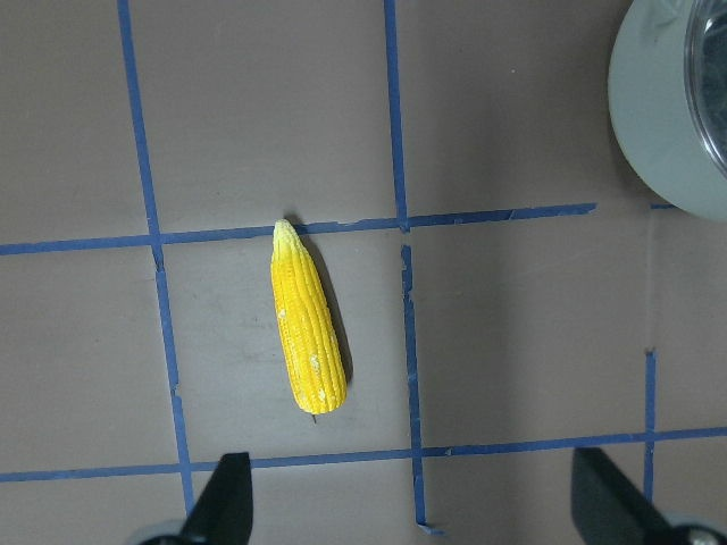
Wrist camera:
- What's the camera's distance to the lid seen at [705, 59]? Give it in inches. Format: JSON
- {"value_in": 14.4}
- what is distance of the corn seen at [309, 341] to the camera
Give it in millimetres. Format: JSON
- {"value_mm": 496}
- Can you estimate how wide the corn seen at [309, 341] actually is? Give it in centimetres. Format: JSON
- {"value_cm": 4.8}
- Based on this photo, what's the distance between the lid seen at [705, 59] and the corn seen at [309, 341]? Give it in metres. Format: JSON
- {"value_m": 0.385}
